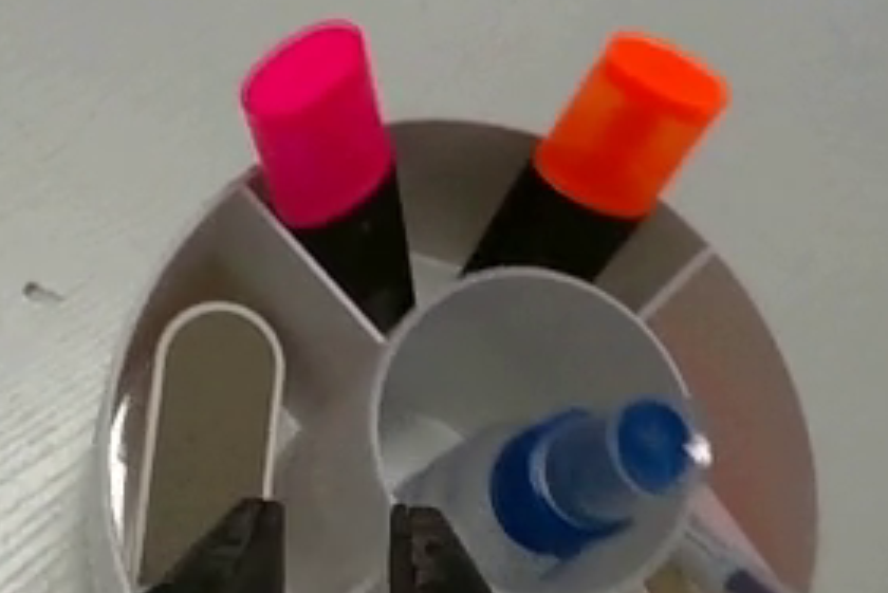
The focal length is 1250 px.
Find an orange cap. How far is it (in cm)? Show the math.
Location: (645, 103)
Edges: (581, 202), (680, 54)
Size in the image = √((680 − 581)² + (202 − 54)²) = 178 px
Actual size ≈ 3.5 cm
Distance from the camera = focal length × actual size ÷ size in the image = 1250 × 3.5 ÷ 178 = 24.6 cm
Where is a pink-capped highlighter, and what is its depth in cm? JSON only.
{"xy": [309, 96], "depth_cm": 21.7}
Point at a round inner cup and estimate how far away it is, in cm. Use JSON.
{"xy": [518, 347], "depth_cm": 23.3}
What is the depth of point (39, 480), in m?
0.31
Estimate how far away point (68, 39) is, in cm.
34.4
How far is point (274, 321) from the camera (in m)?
0.27
